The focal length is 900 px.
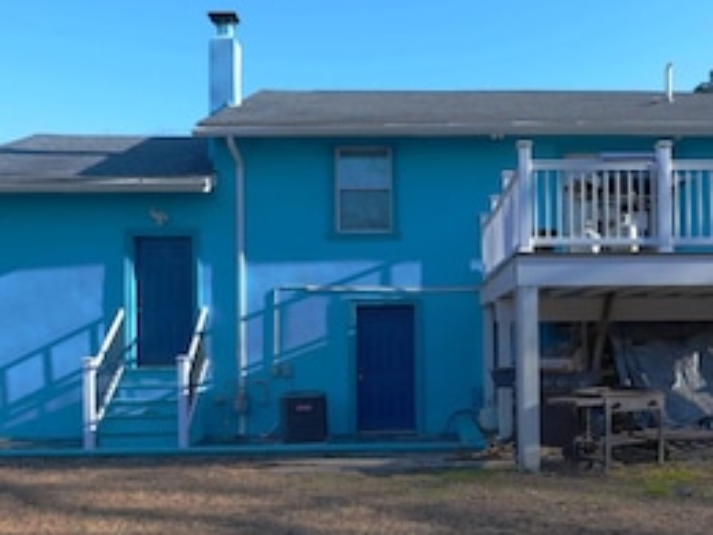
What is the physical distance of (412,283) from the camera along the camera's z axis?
1231 centimetres

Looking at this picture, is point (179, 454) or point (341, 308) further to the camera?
point (341, 308)

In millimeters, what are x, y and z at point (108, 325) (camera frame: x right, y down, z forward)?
(-3337, 807, 12607)

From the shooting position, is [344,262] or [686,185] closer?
[686,185]

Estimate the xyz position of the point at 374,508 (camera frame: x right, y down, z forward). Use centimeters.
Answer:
(15, 189, 691)

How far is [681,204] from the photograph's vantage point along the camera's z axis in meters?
10.2

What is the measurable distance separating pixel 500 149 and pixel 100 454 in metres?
6.53

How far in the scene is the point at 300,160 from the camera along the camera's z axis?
41.2 ft

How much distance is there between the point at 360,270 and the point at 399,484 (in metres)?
4.82

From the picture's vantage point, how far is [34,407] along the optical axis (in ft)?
41.2

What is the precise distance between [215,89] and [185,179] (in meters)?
2.71

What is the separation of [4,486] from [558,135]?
8.16 metres

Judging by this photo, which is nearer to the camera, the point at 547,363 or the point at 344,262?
the point at 547,363

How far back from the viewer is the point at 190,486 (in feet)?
26.9

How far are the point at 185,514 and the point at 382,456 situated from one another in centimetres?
320

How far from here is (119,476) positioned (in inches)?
354

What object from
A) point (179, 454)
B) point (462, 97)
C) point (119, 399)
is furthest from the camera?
point (462, 97)

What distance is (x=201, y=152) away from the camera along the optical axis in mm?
14124

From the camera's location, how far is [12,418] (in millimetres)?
12560

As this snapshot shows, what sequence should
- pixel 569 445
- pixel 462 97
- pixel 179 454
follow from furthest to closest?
pixel 462 97, pixel 179 454, pixel 569 445

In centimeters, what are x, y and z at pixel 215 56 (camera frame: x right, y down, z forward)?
(-213, -323, 1446)

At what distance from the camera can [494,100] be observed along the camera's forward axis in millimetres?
14822

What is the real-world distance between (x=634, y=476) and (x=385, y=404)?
483 cm
